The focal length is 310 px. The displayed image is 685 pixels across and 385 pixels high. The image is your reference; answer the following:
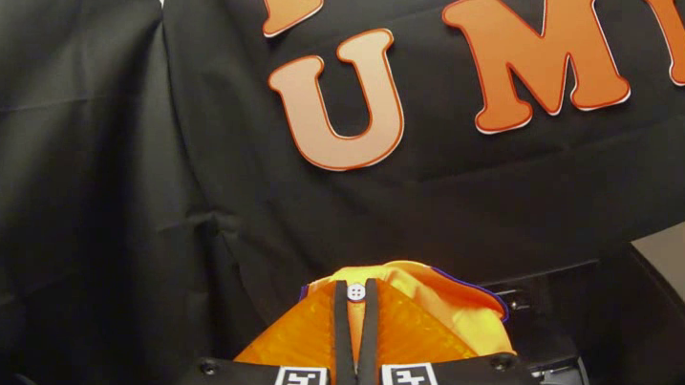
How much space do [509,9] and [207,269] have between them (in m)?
1.013

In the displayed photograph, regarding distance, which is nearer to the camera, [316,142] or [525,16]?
[525,16]

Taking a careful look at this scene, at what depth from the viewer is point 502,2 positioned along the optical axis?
0.462 meters

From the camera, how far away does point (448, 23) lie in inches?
20.55

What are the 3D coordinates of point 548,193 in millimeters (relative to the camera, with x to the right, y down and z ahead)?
(445, 20, 561)

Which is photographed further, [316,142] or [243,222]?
[243,222]

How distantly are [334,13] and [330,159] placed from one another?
0.404 m

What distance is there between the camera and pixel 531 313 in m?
0.648

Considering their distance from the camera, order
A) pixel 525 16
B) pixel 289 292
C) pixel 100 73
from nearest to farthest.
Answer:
pixel 525 16, pixel 100 73, pixel 289 292

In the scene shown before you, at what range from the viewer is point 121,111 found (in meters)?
0.625

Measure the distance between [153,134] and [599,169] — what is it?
1115mm

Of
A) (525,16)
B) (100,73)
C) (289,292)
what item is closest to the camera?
(525,16)

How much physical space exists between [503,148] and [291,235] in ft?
1.943

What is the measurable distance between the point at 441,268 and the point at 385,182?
28.4 centimetres

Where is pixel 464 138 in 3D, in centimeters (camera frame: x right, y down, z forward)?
(25.3, -12.3, 59.2)

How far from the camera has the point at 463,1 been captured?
49.1cm

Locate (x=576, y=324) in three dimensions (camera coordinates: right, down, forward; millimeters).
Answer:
(656, 483, 607)

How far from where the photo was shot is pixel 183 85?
781 mm

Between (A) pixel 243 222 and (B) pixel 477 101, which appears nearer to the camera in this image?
(B) pixel 477 101

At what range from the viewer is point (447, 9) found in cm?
51.1

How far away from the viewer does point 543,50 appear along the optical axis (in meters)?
0.463

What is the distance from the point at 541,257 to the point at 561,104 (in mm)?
404

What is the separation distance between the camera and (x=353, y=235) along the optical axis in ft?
2.514
